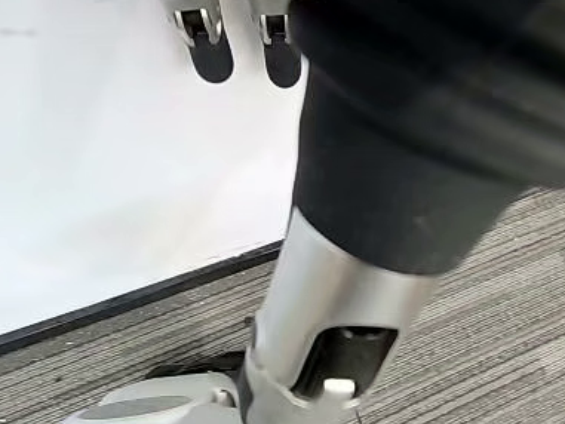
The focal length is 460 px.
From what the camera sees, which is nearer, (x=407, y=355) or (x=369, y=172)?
(x=369, y=172)

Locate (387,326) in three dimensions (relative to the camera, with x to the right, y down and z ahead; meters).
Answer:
(0.019, 0.020, 0.081)

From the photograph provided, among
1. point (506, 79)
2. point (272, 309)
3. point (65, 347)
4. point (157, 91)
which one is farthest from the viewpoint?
point (65, 347)

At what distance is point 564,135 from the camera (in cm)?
6.0

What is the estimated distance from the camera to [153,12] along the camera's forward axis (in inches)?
5.52

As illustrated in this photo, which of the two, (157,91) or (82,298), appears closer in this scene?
(157,91)

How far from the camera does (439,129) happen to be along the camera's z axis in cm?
6.1

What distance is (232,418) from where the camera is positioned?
0.201 metres

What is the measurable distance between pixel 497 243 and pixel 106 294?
1.688 ft

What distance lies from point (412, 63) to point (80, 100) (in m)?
0.148

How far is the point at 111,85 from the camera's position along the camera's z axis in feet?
0.561

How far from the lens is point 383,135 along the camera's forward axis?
67 millimetres

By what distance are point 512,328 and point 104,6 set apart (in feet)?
2.047

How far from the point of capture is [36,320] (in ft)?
1.931

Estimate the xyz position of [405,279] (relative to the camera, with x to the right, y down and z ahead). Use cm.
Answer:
(2.0, 1.1, 7.6)

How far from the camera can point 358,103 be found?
67 mm

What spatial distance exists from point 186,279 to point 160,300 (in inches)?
1.46

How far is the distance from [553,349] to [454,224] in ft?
2.132

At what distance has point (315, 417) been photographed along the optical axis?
0.093m

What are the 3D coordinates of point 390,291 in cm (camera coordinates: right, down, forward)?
(1.8, 1.3, 7.6)

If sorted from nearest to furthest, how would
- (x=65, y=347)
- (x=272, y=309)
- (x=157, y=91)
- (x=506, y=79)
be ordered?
(x=506, y=79) → (x=272, y=309) → (x=157, y=91) → (x=65, y=347)

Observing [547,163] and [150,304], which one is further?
[150,304]
